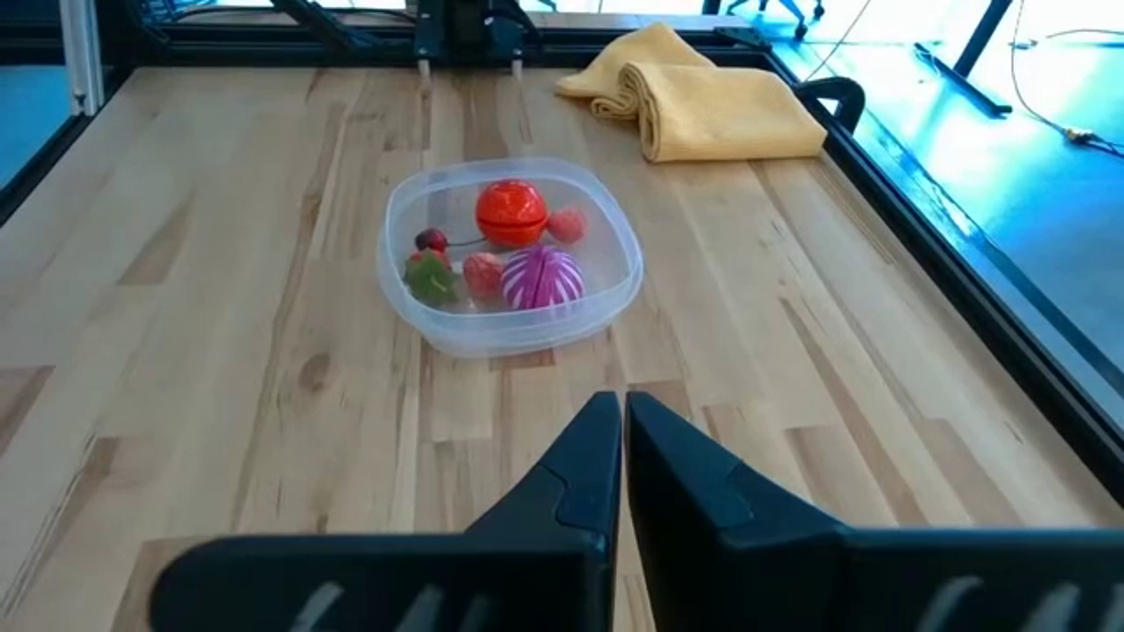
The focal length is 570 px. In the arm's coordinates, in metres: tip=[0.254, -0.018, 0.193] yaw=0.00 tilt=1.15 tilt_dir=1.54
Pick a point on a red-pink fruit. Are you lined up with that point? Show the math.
Red-pink fruit: pixel (482, 264)
Going straight down, the gripper lands: below the image
Offset right in the image: about -0.063 m
Offset up in the image: about 0.246 m
Image right, in the arm's axes = (cos(yaw), sin(yaw)) = (cos(0.00), sin(0.00)) = (1.000, 0.000)
Image up, in the arm's axes = (-sin(yaw), cos(yaw)) = (0.000, 1.000)
Move = offset right * image right + offset up * image up = -0.063 * (1.000, 0.000) + 0.246 * (0.000, 1.000) = (-0.063, 0.246) m
Target = tip + move = (0.254, -0.018) + (-0.063, 0.246) = (0.191, 0.228) m
Distance to move = sqrt((-0.063)^2 + 0.246^2) = 0.254 m
Lined up (within 0.02 m)? 0.254 >= 0.02, so no
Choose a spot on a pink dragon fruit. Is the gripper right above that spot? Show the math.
Pink dragon fruit: pixel (540, 280)
Going straight down, the gripper lands: below the image
Offset right in the image: about -0.022 m
Offset up in the image: about 0.222 m
Image right, in the arm's axes = (cos(yaw), sin(yaw)) = (cos(0.00), sin(0.00)) = (1.000, 0.000)
Image up, in the arm's axes = (-sin(yaw), cos(yaw)) = (0.000, 1.000)
Move = offset right * image right + offset up * image up = -0.022 * (1.000, 0.000) + 0.222 * (0.000, 1.000) = (-0.022, 0.222) m
Target = tip + move = (0.254, -0.018) + (-0.022, 0.222) = (0.232, 0.204) m
Distance to move = sqrt((-0.022)^2 + 0.222^2) = 0.223 m
Lined up (within 0.02 m)? 0.223 >= 0.02, so no
